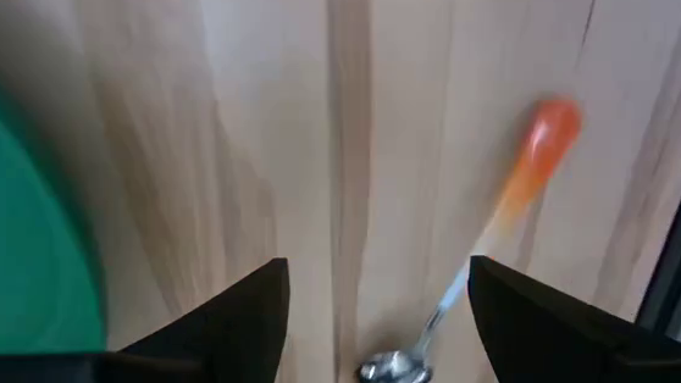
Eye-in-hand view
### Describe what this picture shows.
A metal spoon with a handle fading from white to orange-red lies on a pale wooden surface, with a green rounded object at the left and two black gripper fingers at the bottom.

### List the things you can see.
spoon, green rounded object, black gripper fingers, wooden surface, dark edge at right

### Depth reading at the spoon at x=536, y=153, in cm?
About 16.1 centimeters.

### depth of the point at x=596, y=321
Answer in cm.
About 6.7 centimeters.

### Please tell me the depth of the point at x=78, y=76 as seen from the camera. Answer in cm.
About 15.7 centimeters.

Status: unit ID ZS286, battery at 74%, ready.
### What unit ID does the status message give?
The unit ID is ZS286.

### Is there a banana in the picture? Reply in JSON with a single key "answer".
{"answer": "no"}

